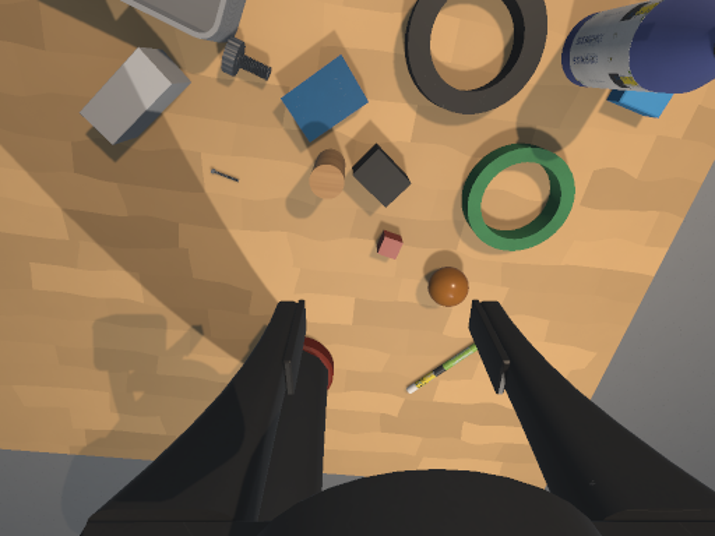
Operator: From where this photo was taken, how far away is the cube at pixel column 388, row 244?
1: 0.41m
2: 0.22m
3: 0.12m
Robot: 1
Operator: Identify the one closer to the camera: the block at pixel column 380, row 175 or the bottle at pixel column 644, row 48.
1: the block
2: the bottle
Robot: 2
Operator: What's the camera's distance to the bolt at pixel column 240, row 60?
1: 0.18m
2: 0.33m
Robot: 2
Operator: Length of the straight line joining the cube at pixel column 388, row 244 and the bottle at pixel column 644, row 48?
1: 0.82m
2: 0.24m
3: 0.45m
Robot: 2
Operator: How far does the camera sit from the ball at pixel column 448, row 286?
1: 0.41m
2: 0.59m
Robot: 1
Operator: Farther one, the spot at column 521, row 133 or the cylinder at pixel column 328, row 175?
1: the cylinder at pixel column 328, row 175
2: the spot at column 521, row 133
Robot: 2
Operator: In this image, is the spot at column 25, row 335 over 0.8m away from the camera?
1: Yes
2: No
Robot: 2
